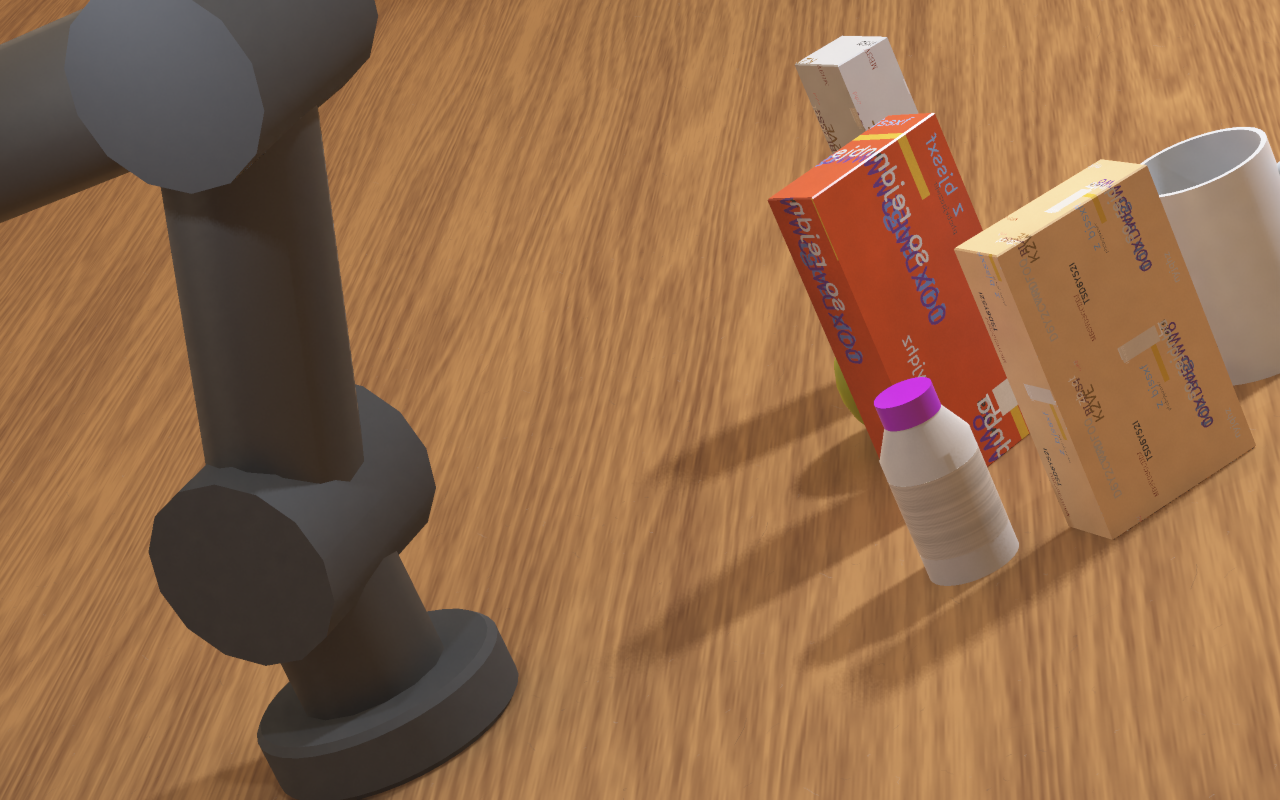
Query: Of the two, the spot at pixel (28, 73) and the spot at pixel (1050, 45), which is closest to the camera?
Result: spot at pixel (28, 73)
Query: Is the spot at pixel (546, 109) nearer the camera than the bottle near (942, 486), or is it the reverse?
Result: bottle near (942, 486)
Query: I need to know: is the box near (1106, 347) over 120cm from the camera?
Result: Yes.
Query: How far into the scene is the spot at pixel (923, 506), counting from the camera in centimeters? Just the number.
Result: 158
